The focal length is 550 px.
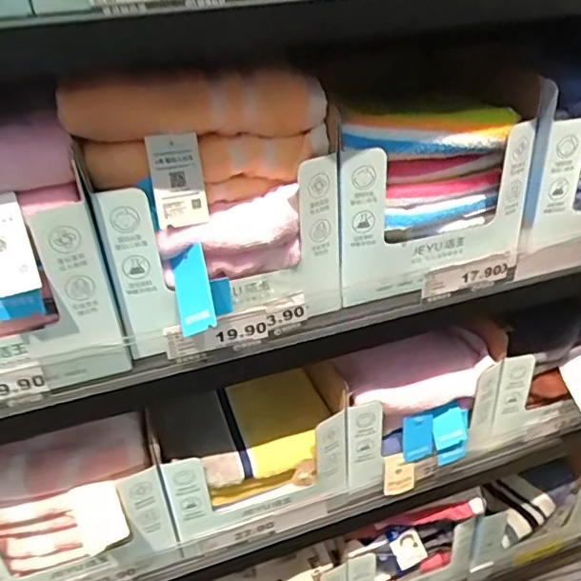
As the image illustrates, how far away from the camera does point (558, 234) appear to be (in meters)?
0.554

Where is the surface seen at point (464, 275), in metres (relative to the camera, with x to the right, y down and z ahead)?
(0.171, -0.015, 0.538)

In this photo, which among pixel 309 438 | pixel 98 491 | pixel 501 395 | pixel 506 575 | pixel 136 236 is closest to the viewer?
pixel 136 236

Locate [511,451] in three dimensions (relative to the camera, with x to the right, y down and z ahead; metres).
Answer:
(0.288, 0.210, 0.710)

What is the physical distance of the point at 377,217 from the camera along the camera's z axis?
1.615 ft

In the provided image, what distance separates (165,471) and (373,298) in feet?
0.879

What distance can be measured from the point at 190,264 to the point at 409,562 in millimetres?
558

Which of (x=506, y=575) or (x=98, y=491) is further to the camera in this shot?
(x=506, y=575)

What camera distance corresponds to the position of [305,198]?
45.1 centimetres

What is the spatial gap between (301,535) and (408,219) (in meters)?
0.387

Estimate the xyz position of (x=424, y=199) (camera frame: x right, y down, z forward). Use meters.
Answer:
(0.126, -0.086, 0.514)

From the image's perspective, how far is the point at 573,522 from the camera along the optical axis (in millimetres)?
858

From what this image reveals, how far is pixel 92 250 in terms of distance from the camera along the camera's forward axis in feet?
1.335

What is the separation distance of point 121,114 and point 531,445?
0.640 meters

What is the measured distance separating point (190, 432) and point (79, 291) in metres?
0.218

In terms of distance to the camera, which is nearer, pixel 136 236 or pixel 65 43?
pixel 65 43

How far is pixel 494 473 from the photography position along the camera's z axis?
708mm

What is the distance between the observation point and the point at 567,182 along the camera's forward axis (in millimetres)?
523

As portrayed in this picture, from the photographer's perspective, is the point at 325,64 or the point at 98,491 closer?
the point at 325,64

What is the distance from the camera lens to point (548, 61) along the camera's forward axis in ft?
1.920

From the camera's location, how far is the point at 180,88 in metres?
0.377

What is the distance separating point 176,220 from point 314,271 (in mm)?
134

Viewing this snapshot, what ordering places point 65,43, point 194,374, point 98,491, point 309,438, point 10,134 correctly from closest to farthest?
point 65,43 → point 10,134 → point 194,374 → point 98,491 → point 309,438
